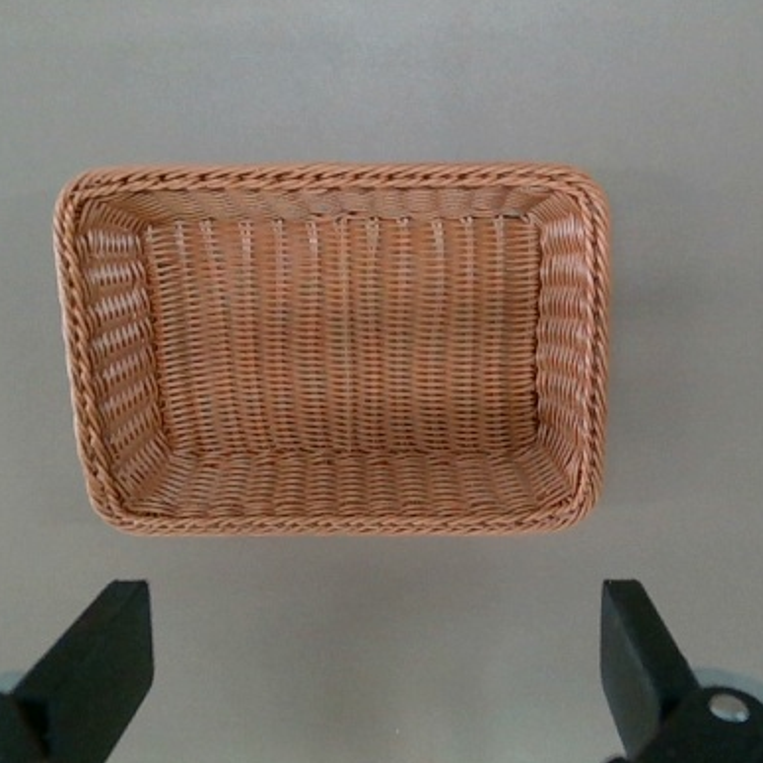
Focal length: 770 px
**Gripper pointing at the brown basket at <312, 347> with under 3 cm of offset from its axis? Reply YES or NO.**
NO

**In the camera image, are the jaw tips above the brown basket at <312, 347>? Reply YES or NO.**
NO

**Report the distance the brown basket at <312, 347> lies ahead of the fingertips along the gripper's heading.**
approx. 38 cm

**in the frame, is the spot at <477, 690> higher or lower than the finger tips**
lower

